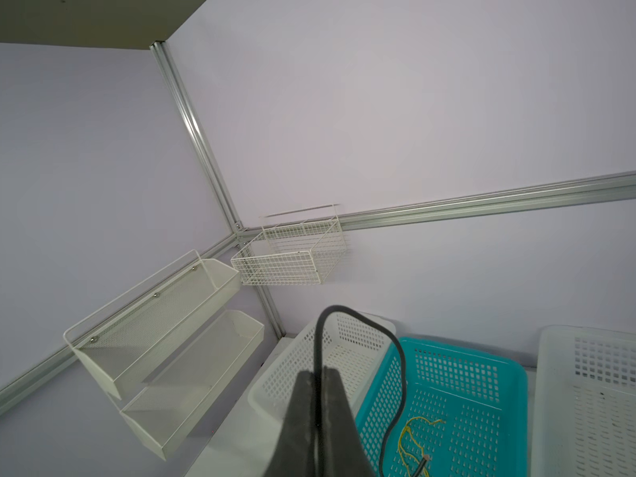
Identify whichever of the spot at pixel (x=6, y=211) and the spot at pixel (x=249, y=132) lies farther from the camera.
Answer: The spot at pixel (x=249, y=132).
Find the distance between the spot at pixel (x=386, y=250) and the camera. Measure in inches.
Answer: Roughly 26.6 in.
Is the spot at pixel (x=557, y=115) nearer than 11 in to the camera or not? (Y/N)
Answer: N.
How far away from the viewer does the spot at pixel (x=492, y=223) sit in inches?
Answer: Roughly 21.1 in.
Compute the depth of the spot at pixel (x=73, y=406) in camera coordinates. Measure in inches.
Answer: Roughly 21.1 in.
